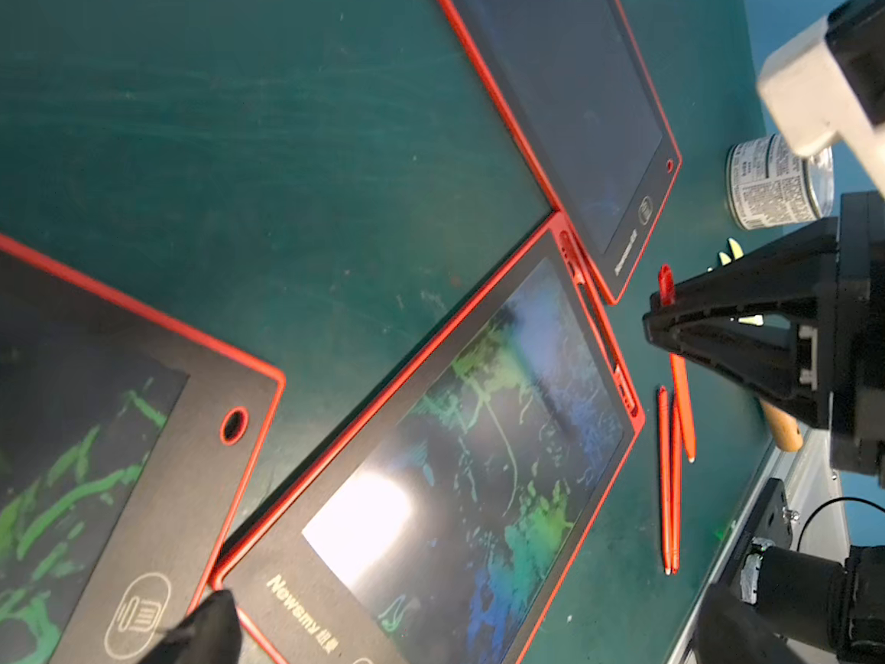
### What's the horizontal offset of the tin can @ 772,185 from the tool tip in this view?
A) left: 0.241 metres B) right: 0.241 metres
B

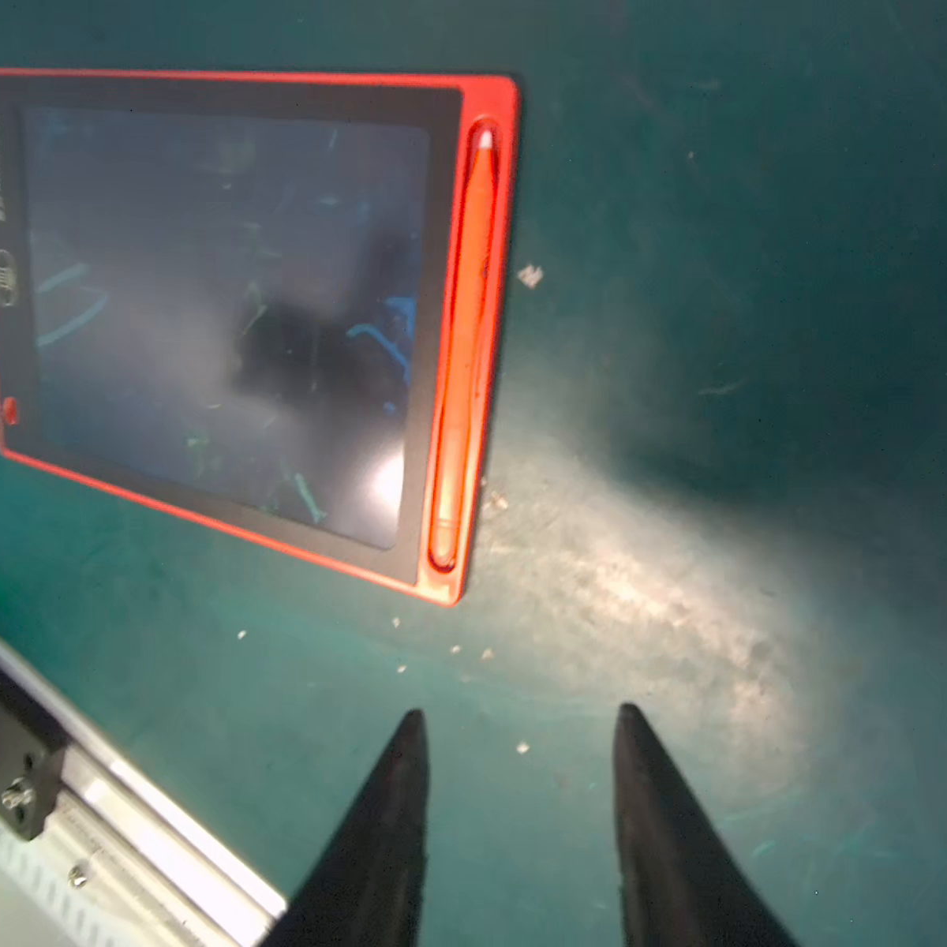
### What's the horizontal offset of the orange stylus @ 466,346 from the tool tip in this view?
left: 0.018 metres

